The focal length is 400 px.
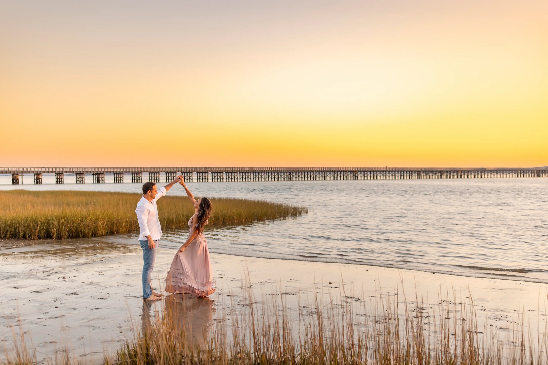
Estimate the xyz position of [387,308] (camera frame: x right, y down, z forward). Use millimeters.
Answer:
(1796, 1989, 6383)

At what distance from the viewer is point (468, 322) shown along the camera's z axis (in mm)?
5844

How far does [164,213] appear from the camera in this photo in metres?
19.5

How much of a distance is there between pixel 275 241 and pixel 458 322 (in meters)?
9.60

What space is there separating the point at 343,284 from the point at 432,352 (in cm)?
282

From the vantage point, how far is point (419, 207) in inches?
1351

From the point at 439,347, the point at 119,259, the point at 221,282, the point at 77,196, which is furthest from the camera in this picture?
the point at 77,196

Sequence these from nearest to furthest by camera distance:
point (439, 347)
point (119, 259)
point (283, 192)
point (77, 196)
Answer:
1. point (439, 347)
2. point (119, 259)
3. point (77, 196)
4. point (283, 192)

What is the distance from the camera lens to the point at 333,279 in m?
8.63

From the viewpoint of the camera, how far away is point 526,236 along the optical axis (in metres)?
17.7

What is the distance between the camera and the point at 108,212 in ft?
57.9

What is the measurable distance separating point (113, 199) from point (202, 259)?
68.0 feet

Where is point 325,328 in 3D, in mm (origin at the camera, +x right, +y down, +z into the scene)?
(654, 1863, 5141)

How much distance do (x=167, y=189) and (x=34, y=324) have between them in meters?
2.74

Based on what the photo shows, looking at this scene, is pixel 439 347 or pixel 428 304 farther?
pixel 428 304

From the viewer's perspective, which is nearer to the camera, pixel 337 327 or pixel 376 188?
pixel 337 327

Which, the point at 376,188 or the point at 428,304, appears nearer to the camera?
the point at 428,304

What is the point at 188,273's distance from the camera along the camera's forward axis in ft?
22.0

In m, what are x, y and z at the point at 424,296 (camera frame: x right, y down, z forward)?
(2.72, 2.06, 7.31)

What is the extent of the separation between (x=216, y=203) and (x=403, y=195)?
115ft

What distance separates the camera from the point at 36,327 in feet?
17.1

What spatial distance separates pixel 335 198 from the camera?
46.8 m

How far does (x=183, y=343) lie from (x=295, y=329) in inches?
64.6
